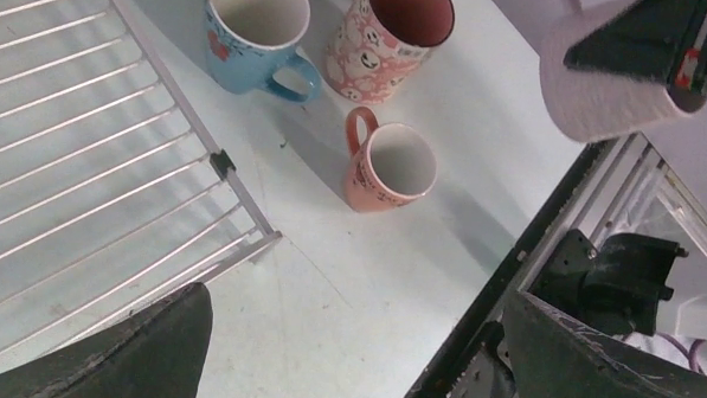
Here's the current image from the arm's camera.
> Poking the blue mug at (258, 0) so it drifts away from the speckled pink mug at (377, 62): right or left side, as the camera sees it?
right
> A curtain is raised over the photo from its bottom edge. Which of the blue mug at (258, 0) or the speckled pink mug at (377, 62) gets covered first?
the speckled pink mug
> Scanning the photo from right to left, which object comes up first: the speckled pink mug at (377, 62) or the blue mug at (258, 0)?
the speckled pink mug
